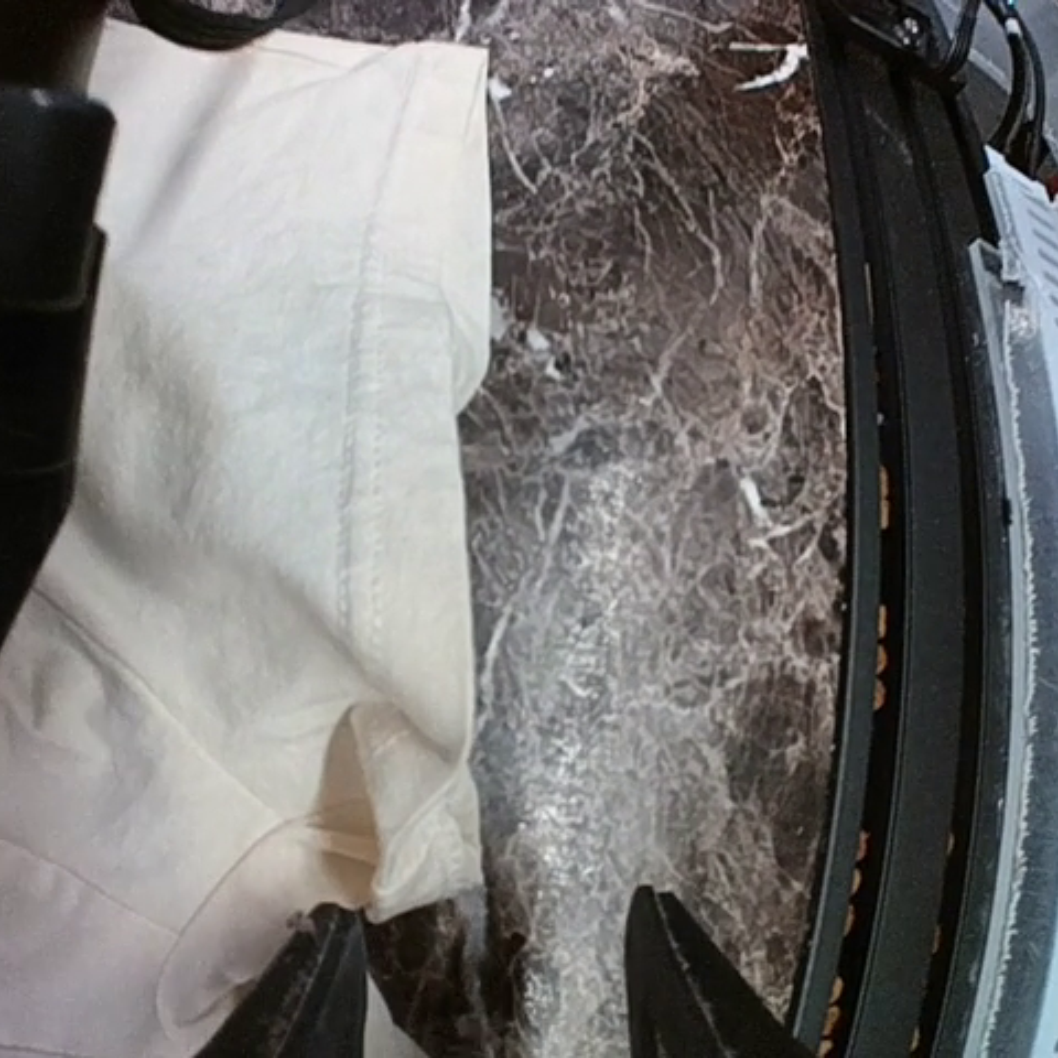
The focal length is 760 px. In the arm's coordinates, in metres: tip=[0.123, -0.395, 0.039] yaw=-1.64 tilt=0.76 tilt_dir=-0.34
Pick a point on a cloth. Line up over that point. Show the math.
Cloth: at (217, 748)
Spot straight below the gripper: (456, 900)
Error right in the image ≈ -0.039 m
Error up in the image ≈ 0.025 m
Image right, in the arm's axes = (cos(yaw), sin(yaw)) = (cos(-1.64), sin(-1.64)) = (-0.069, -0.998)
Image up, in the arm's axes = (-sin(yaw), cos(yaw)) = (0.998, -0.069)
Move = error right × image right + error up × image up = -0.039 × (-0.069, -0.998) + 0.025 × (0.998, -0.069) = (0.028, 0.037) m
Goal = tip + move = (0.123, -0.395) + (0.028, 0.037) = (0.151, -0.358) m
Length of the move = √(0.028² + 0.037²) = 0.046 m
Lined up to begin with (within 0.02 m)? 0.046 ≥ 0.02, so no
